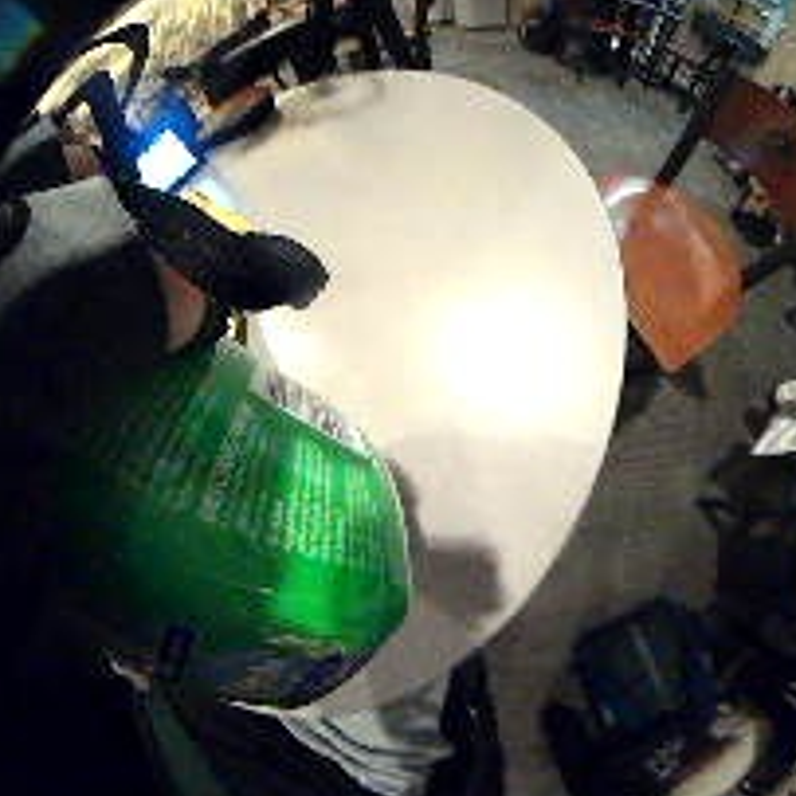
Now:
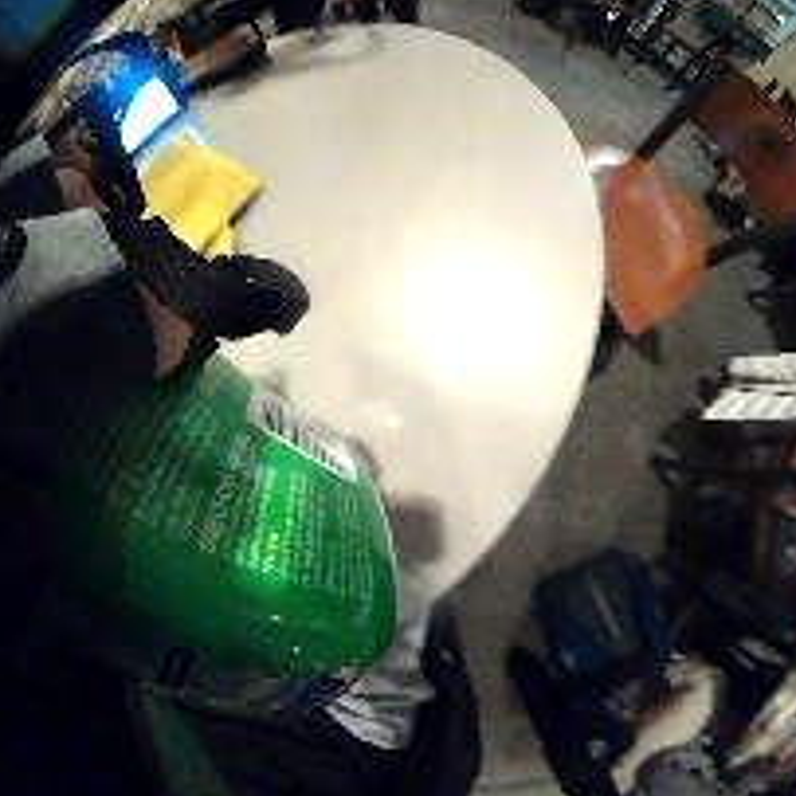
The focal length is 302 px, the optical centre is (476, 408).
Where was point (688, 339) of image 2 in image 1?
[730, 369]
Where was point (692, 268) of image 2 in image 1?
[727, 293]
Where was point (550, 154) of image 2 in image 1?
[555, 183]
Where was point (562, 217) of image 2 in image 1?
[573, 250]
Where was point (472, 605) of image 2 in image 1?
[505, 665]
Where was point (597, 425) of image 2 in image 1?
[641, 468]
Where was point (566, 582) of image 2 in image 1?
[608, 635]
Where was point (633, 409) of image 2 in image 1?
[677, 450]
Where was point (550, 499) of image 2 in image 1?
[591, 549]
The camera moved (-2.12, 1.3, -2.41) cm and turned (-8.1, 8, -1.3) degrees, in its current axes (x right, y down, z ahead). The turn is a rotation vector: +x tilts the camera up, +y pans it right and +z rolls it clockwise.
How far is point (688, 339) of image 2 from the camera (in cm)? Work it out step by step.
Match in image 1: (730, 369)
Lens distortion: too large to triangulate
Estimated depth ~ 110.9 cm
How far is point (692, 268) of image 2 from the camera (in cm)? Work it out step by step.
Match in image 1: (727, 293)
Lens distortion: too large to triangulate
Estimated depth ~ 57.1 cm
